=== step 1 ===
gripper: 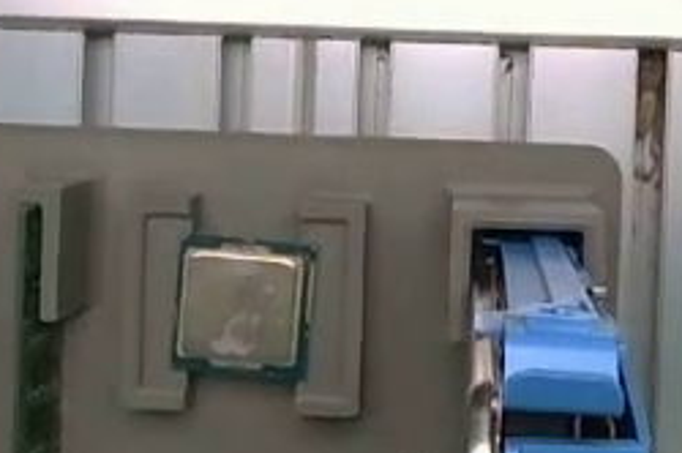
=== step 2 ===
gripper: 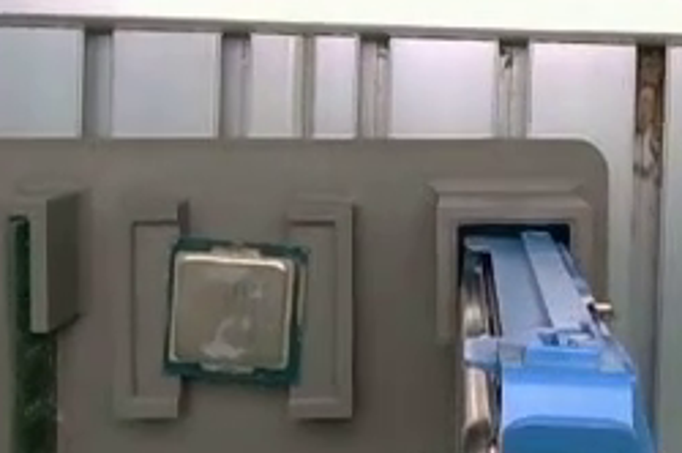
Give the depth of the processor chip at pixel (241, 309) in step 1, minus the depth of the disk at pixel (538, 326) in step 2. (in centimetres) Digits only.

11.6

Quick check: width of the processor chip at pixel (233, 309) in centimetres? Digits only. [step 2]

3.6

